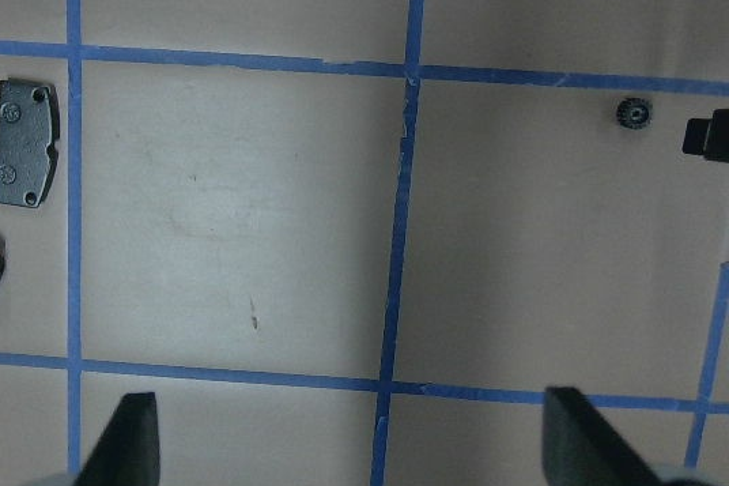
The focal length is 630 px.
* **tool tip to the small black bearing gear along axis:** 285 mm
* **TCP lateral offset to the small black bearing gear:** right: 217 mm
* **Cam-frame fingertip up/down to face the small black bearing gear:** up
